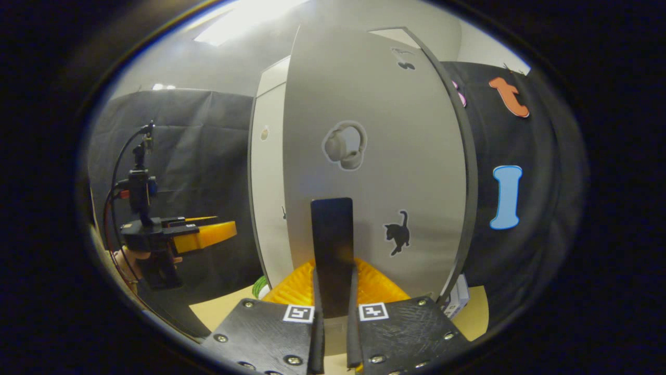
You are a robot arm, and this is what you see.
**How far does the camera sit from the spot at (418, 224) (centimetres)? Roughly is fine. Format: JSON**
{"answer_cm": 15}

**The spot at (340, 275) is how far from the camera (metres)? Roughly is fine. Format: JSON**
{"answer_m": 0.11}

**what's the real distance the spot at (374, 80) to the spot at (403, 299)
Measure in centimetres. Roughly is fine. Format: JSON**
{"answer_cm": 21}

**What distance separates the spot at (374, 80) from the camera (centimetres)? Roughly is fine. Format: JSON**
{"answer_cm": 14}

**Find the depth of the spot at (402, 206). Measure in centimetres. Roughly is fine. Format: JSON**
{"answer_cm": 15}

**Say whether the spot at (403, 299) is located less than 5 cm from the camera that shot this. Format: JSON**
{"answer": false}

